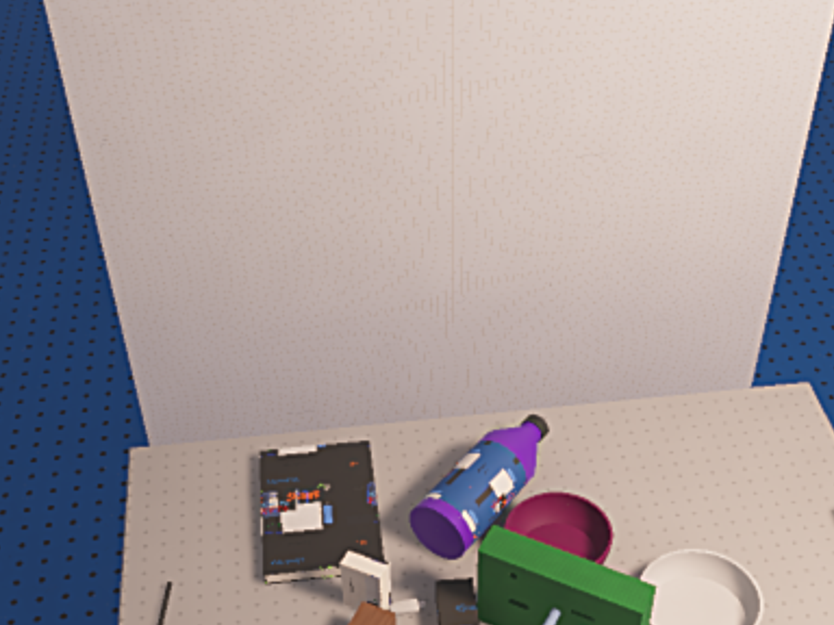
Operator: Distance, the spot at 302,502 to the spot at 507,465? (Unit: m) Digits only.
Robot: 0.220
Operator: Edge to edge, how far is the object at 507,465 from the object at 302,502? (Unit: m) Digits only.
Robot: 0.032
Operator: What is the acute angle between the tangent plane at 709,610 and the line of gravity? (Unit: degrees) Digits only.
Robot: 90
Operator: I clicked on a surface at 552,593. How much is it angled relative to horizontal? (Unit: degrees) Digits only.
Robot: 89
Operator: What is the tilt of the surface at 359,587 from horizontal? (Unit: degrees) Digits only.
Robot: 90
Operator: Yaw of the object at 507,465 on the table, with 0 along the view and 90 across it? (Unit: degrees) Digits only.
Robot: 37
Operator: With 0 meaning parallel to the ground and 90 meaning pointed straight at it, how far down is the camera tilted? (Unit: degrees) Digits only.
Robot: 39
